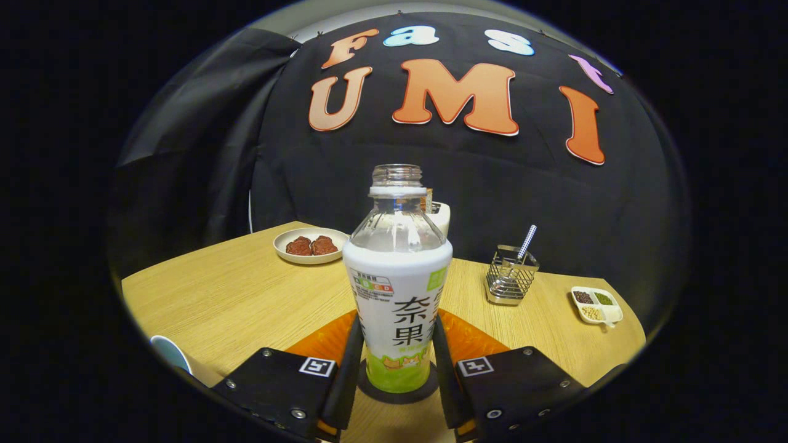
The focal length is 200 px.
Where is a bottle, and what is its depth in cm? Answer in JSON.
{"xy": [398, 289], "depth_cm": 8.3}
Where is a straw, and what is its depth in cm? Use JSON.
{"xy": [528, 240], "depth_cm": 30.0}
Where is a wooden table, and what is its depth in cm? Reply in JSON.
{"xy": [246, 295], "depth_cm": 24.4}
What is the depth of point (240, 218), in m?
0.75
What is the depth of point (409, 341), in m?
0.10
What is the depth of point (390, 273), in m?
0.08
